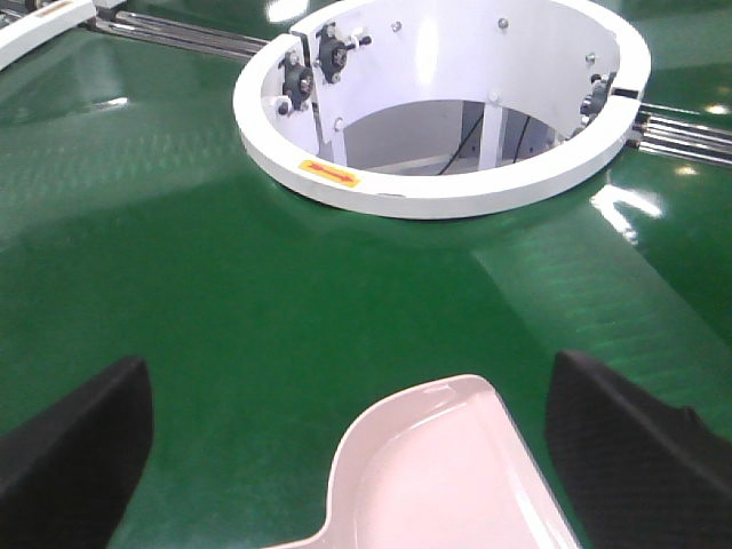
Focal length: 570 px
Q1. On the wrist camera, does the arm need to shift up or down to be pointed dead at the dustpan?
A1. The gripper, to aim squarely at the dustpan, must move in the image down.

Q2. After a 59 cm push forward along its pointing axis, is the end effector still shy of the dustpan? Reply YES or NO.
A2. NO

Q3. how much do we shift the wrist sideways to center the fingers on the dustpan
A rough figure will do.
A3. Lining my fingers up with the dustpan takes a sideways move of 7 cm right.

